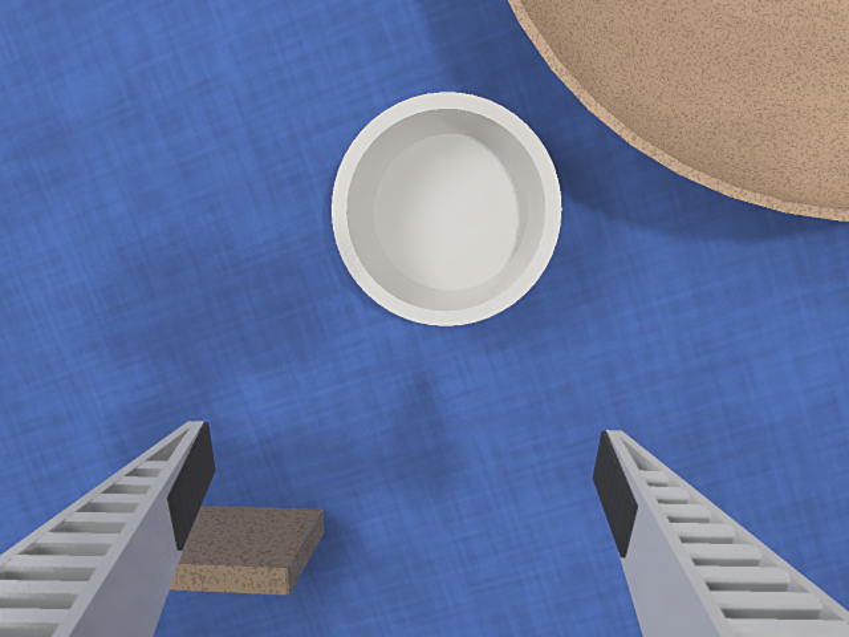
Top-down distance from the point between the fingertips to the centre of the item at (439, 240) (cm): 4.1
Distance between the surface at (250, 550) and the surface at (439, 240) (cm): 12.7
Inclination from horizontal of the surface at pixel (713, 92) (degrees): 38
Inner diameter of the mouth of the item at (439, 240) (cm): 6.4
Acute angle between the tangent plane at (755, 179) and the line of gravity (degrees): 31
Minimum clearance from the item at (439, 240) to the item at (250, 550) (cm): 8.9
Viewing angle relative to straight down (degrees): 10
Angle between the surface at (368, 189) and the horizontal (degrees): 74
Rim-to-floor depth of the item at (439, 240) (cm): 2.5
